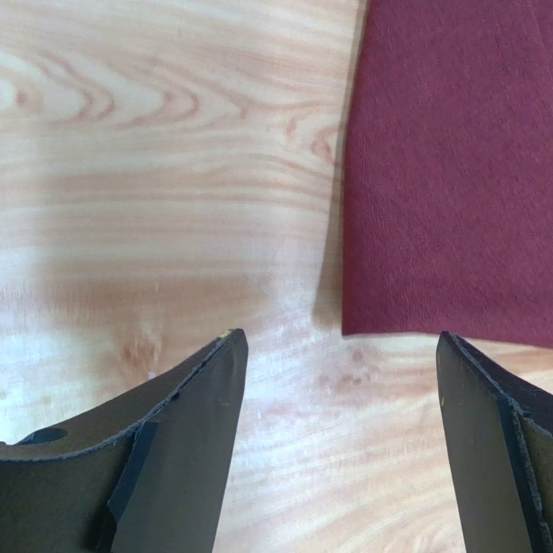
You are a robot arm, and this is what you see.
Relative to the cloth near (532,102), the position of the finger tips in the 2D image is lower.
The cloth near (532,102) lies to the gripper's right.
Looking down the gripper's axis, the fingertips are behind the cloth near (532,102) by 158 millimetres.
